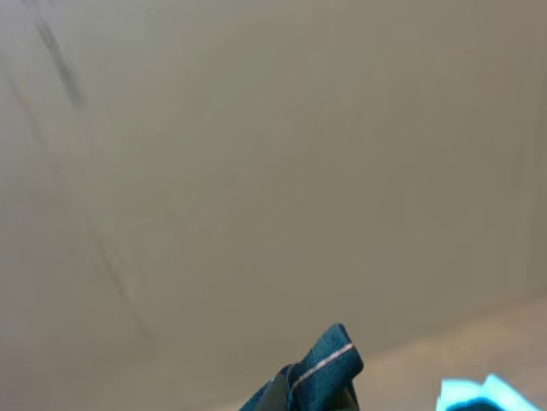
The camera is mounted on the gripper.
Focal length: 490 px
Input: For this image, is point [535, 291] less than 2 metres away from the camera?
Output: Yep.
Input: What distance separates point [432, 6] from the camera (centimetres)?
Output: 54.4 centimetres.
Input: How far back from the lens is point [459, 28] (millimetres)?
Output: 564 millimetres.
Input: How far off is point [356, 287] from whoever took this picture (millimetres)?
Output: 732 millimetres.
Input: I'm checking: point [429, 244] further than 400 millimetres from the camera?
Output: Yep.
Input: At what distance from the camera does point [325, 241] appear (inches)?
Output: 26.6 inches.
